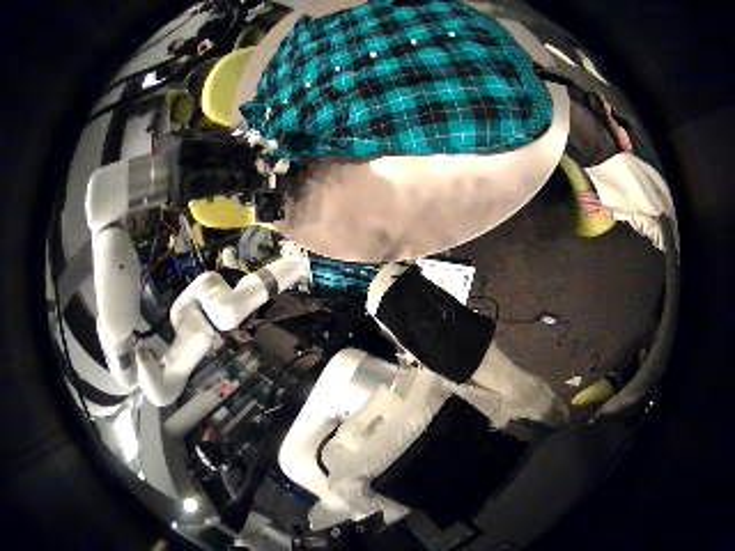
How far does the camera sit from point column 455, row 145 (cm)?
20.4 cm

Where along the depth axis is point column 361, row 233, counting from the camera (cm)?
35.8 cm

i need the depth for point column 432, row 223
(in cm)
28.4 cm

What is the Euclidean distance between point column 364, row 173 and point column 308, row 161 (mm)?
141 mm

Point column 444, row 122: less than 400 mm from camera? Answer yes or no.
yes

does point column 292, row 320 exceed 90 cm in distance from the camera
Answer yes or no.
no

